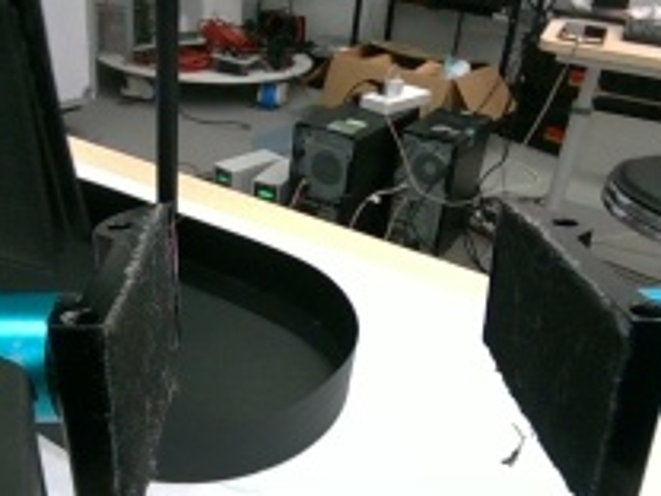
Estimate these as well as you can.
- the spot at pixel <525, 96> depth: 2.79m
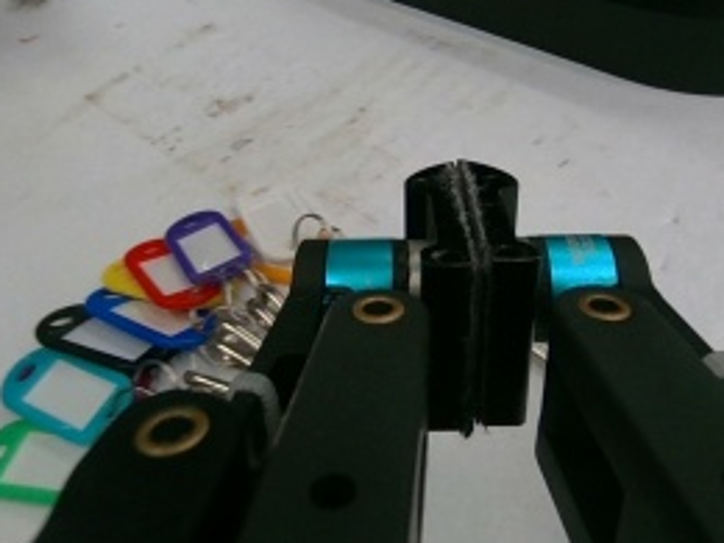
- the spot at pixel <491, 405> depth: 0.09m
